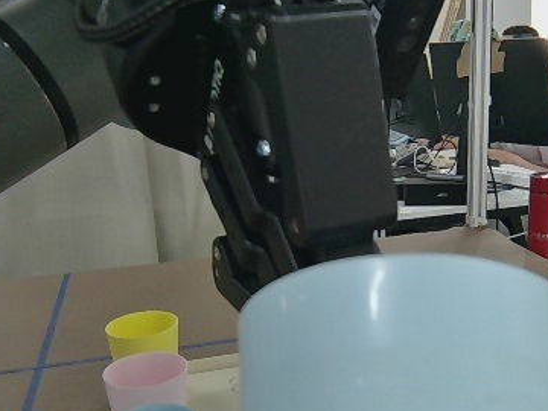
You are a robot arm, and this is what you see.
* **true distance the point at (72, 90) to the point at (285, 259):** 16 cm.
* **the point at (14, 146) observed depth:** 33 cm.
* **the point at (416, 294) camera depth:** 13 cm.
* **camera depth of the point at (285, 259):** 24 cm.
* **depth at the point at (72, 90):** 34 cm.
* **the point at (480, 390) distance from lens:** 13 cm.
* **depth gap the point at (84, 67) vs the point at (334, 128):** 12 cm.
